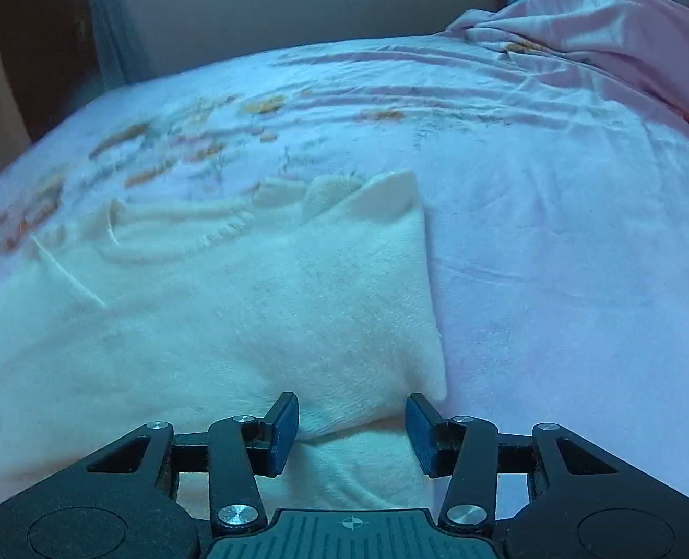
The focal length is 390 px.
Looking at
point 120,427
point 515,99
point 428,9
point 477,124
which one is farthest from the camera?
point 428,9

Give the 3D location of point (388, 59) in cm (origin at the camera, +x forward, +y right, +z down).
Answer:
(64.4, 7.9, -41.4)

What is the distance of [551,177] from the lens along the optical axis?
11.08 inches

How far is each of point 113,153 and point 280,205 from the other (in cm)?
39.6

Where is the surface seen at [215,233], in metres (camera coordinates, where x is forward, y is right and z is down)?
(0.277, -0.095, -0.035)

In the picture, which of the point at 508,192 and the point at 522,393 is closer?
the point at 522,393

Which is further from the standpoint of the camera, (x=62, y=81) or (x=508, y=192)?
(x=62, y=81)

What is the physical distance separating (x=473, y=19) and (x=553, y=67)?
0.373m

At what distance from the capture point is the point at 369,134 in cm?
36.9

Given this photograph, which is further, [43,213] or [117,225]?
[43,213]

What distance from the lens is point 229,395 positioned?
167mm

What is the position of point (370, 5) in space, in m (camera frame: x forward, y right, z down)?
(1.404, 0.105, -1.211)

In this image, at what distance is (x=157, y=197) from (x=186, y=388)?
237 mm

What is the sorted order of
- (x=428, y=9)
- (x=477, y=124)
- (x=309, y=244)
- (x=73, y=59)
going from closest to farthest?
1. (x=309, y=244)
2. (x=477, y=124)
3. (x=428, y=9)
4. (x=73, y=59)

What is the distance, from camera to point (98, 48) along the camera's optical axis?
4.635 ft

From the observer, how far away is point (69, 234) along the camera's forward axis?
1.031 ft

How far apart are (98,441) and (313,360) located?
0.380 feet

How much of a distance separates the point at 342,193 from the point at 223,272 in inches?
4.17

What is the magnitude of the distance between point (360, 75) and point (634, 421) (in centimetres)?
60.2

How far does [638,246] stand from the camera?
21.5 cm

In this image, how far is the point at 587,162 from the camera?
0.298 m

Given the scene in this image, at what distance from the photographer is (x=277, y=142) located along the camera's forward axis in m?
0.394

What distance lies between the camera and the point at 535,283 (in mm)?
201
